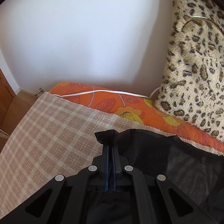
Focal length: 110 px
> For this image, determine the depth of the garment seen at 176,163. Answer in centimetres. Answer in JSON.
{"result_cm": 14.9}
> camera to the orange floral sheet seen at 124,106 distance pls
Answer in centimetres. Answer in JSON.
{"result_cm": 25.1}
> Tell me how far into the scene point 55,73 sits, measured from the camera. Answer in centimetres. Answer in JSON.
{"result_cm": 45.2}
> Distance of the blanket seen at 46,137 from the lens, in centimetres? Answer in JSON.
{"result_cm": 20.1}
